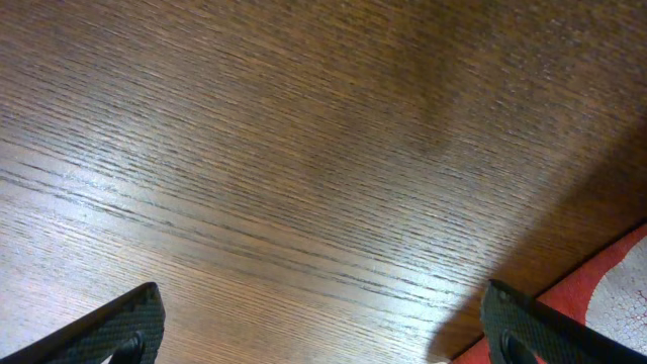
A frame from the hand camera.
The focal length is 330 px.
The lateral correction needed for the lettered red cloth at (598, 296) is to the right.
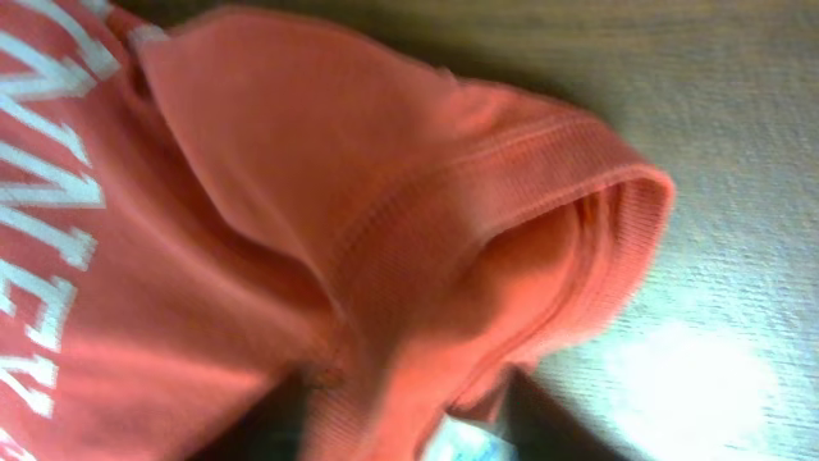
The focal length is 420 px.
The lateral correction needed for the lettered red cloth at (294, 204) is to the left.
